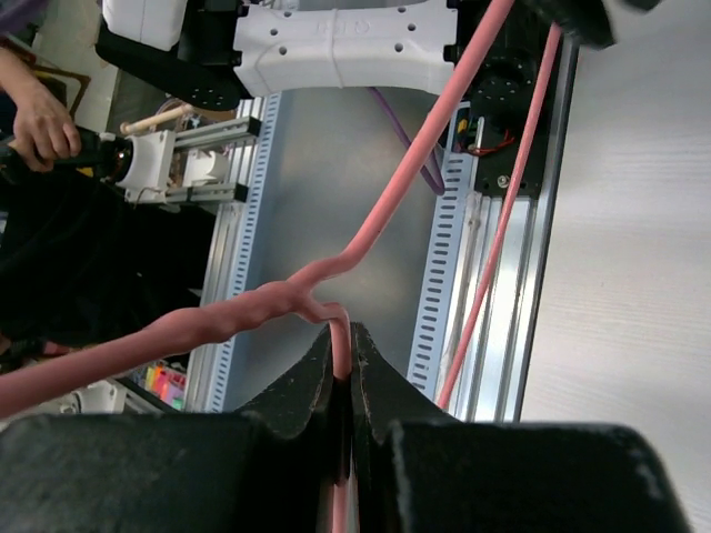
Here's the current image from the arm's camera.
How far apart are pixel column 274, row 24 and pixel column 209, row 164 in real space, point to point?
51.1 cm

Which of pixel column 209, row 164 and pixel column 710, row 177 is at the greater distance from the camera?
pixel column 209, row 164

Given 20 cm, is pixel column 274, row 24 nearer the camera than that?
no

